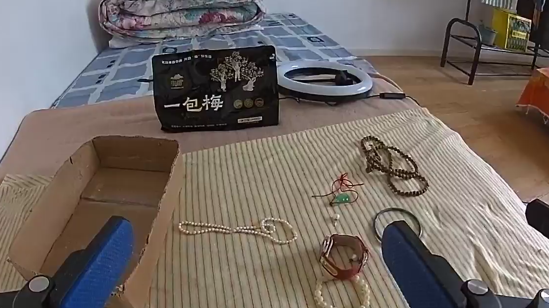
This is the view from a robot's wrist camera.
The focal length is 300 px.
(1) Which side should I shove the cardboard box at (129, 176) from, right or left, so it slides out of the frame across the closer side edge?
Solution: Right.
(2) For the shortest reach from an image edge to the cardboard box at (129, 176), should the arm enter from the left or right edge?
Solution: Left.
